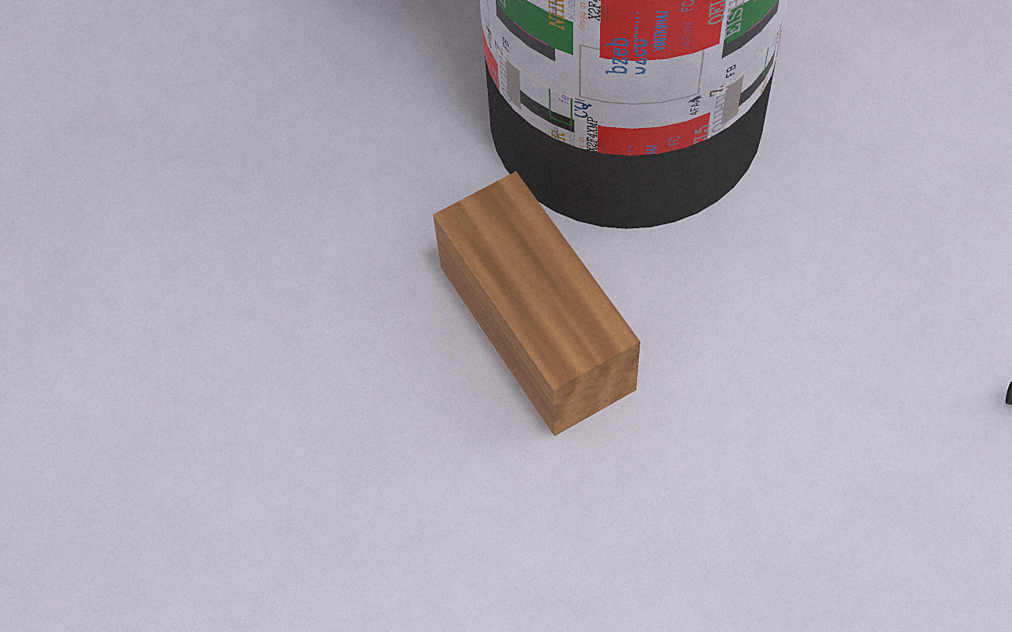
> Is the block @ 537,302 less than 560 mm out from the lens?
[1] Yes
[2] No
[1]
> Say which is more distant from the camera: the surface at 633,365 or the surface at 477,38.
[1] the surface at 633,365
[2] the surface at 477,38
[2]
> Judge whether the surface at 736,42 lies more than 300 mm away from the camera.
[1] Yes
[2] No
[1]
> What distance separates the surface at 660,103 from the camera?
[1] 623 mm
[2] 416 mm
[2]
> Tell me which of the surface at 952,114 and the surface at 687,58 is more distant from the lens.
[1] the surface at 952,114
[2] the surface at 687,58
[1]
